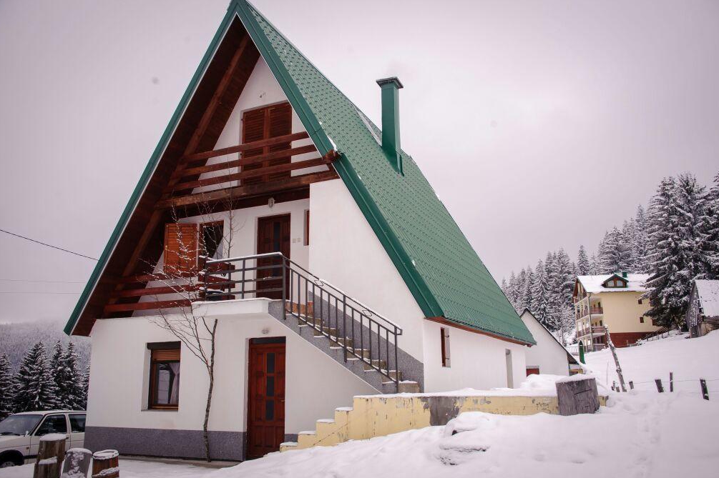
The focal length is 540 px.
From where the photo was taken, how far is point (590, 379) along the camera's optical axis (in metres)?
6.87

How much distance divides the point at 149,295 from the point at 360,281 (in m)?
6.49

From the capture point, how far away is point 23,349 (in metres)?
35.7

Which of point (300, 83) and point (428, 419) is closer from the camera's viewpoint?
point (428, 419)

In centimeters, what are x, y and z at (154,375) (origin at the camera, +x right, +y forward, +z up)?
(-515, 1361, -343)

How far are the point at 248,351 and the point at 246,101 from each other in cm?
643

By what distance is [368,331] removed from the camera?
35.3 feet

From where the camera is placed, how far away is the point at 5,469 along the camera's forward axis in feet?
26.5

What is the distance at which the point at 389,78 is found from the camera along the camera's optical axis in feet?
52.1

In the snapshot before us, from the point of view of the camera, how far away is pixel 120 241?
533 inches

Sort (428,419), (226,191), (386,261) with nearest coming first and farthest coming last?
(428,419), (386,261), (226,191)

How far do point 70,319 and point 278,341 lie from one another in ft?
18.7

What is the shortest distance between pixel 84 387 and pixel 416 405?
37762 mm

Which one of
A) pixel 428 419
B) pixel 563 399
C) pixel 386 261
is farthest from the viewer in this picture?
pixel 386 261

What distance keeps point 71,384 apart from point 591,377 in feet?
129

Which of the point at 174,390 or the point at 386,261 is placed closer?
the point at 386,261

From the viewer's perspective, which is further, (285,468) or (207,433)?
(207,433)

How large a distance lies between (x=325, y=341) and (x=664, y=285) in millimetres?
45121

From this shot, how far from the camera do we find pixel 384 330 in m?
10.6

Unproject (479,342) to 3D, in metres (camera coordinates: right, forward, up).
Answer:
(3.22, 14.49, -2.78)

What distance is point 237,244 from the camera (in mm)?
13517

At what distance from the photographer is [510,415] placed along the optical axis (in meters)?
7.07

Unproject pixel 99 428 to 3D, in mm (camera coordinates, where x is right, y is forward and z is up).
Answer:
(-6441, 13419, -4687)
